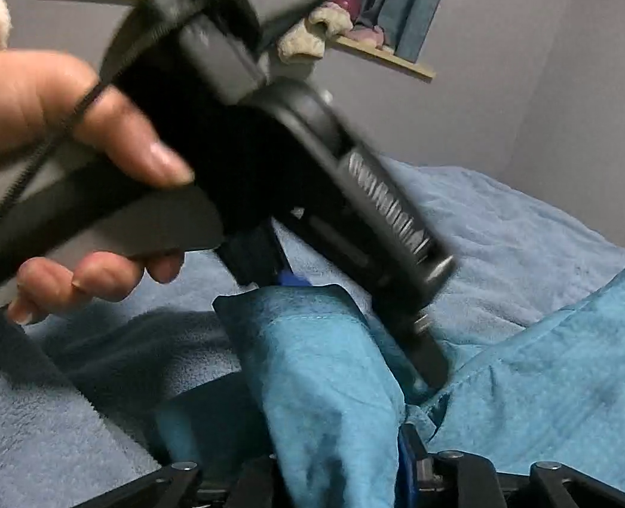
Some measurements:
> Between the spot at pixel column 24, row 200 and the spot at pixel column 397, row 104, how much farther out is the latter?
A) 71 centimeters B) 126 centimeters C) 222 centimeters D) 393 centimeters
C) 222 centimeters
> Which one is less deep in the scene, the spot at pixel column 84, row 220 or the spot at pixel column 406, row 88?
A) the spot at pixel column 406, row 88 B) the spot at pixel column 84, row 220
B) the spot at pixel column 84, row 220
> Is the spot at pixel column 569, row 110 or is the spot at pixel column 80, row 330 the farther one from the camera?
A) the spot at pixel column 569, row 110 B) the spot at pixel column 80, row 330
A) the spot at pixel column 569, row 110
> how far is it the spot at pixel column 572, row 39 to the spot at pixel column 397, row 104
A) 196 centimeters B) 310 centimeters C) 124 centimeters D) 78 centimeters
C) 124 centimeters
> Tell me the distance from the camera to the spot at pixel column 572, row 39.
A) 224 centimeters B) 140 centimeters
A) 224 centimeters
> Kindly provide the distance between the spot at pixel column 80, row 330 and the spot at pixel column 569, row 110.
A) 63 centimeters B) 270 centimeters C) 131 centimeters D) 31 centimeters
B) 270 centimeters
